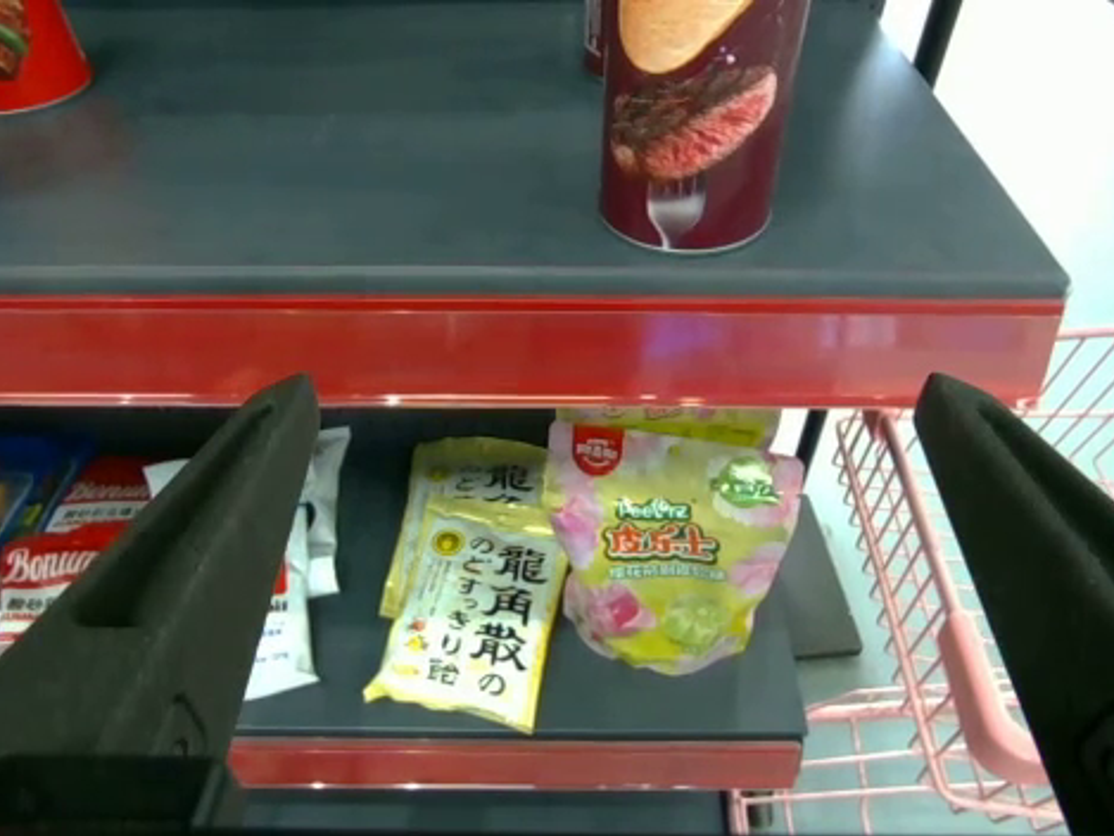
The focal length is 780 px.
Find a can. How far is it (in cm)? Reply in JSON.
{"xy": [701, 55], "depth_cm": 23.2}
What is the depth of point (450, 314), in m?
0.27
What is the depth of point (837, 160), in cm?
32.6
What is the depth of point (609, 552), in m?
0.55
